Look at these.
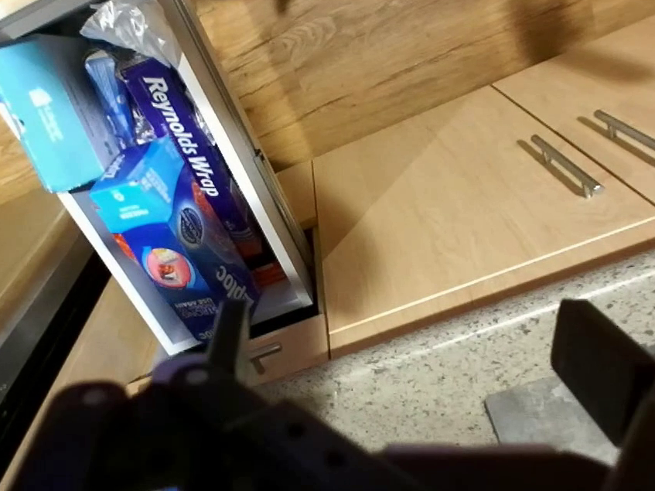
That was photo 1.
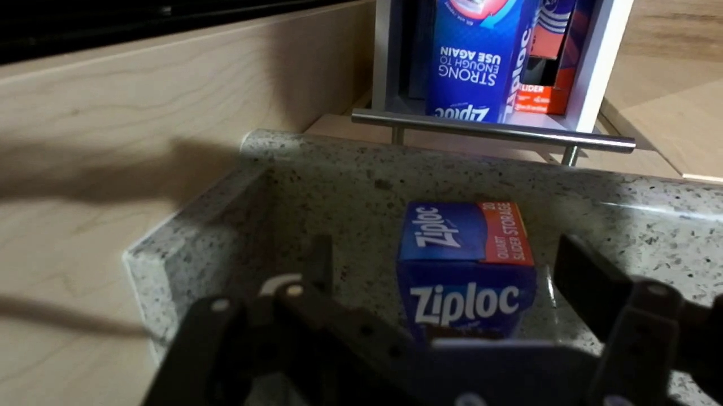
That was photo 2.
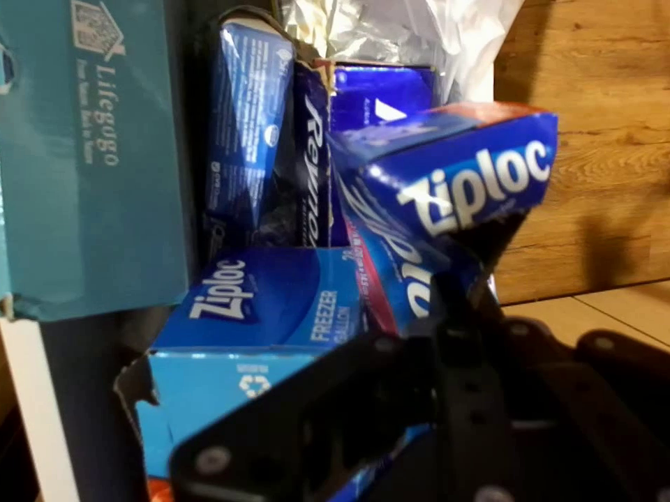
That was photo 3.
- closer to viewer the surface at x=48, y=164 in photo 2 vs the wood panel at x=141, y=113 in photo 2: The surface at x=48, y=164 in photo 2.
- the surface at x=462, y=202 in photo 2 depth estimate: 24.1 centimeters.
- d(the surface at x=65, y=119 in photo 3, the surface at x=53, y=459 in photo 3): 17.1 centimeters.
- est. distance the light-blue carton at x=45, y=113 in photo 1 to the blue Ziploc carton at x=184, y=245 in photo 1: 23.4 centimeters.
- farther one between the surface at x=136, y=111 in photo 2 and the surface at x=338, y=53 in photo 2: The surface at x=338, y=53 in photo 2.
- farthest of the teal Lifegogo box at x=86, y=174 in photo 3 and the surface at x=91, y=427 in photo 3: The surface at x=91, y=427 in photo 3.
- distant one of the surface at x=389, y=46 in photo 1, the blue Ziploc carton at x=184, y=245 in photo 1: The surface at x=389, y=46 in photo 1.
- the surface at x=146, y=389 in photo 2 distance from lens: 20.7 centimeters.
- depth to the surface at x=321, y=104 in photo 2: 40.3 centimeters.
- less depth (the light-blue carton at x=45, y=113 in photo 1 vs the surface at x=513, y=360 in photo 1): The surface at x=513, y=360 in photo 1.
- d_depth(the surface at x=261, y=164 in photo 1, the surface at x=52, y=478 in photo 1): 72.9 centimeters.
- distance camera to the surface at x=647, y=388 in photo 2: 7.2 centimeters.
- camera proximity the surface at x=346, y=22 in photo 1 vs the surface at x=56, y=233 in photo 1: The surface at x=56, y=233 in photo 1.
